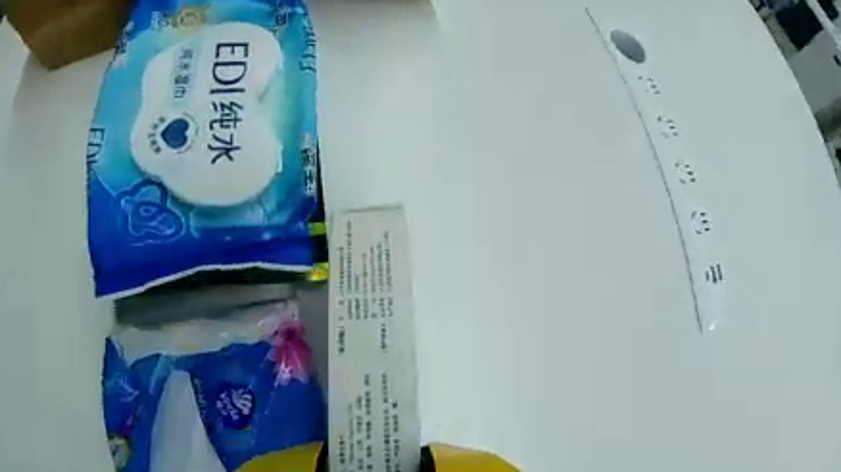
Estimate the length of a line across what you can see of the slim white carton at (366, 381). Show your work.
Actual size ≈ 2.6 cm
Opposite edges: (329, 382), (417, 381)
Size in pixels = √((417 − 329)² + (382 − 381)²) = 88 px
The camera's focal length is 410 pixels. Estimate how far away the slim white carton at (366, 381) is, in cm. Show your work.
Distance from the camera = focal length × actual size ÷ size in pixels = 410 × 2.6 ÷ 88 = 12.1 cm
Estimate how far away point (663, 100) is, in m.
0.264
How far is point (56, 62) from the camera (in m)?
0.200
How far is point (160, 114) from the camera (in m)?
0.164
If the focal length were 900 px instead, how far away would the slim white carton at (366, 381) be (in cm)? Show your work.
Distance from the camera = focal length × actual size ÷ size in pixels = 900 × 2.6 ÷ 88 = 26.6 cm
